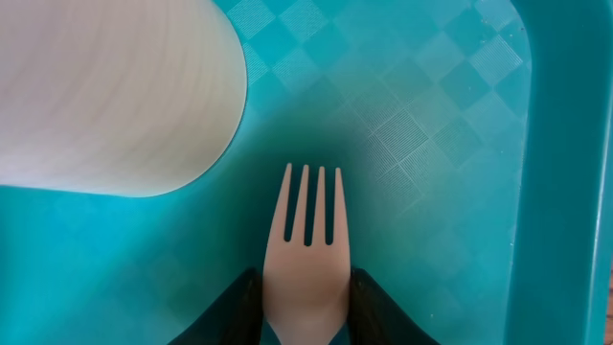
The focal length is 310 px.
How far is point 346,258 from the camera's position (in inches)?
3.45

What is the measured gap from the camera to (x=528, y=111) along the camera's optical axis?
0.316 feet

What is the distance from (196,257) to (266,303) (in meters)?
0.032

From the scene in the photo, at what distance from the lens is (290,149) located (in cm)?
10.1

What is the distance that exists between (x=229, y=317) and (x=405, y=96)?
0.080m

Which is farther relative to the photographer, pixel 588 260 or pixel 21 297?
pixel 21 297

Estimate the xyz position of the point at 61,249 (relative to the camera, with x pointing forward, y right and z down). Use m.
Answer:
(0.107, -0.084, 0.027)

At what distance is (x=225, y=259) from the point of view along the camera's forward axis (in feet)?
0.335

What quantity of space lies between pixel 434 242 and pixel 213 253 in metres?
0.071

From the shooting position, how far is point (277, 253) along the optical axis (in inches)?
3.44

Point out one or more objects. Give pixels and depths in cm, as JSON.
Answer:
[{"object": "white plastic fork", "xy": [306, 268], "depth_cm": 8.6}]

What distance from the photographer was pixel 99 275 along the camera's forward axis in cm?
10.6

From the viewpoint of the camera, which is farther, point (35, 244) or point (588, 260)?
point (35, 244)

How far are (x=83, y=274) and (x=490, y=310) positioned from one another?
0.135 metres

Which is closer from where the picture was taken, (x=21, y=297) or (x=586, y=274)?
(x=586, y=274)

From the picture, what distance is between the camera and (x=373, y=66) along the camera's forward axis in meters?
0.100

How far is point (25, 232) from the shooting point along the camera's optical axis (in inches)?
4.26

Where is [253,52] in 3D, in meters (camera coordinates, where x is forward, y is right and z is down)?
(0.103, -0.017, -0.040)
